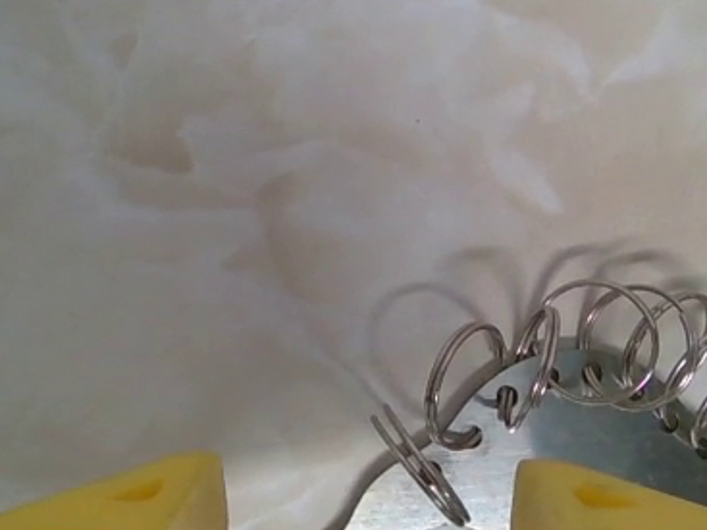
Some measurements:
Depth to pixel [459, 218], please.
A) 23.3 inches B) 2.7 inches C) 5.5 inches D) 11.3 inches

C) 5.5 inches

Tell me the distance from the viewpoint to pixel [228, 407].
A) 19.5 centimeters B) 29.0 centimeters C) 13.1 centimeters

C) 13.1 centimeters

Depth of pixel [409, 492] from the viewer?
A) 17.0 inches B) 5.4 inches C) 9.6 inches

B) 5.4 inches

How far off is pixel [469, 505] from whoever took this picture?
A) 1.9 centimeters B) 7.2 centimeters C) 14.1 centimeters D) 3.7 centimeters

C) 14.1 centimeters

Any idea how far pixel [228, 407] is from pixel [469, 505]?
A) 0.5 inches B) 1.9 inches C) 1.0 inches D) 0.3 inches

B) 1.9 inches

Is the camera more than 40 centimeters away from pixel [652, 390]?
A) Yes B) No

B) No

